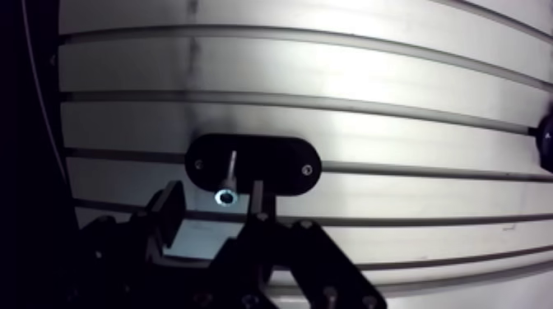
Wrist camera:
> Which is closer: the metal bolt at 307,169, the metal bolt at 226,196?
the metal bolt at 226,196
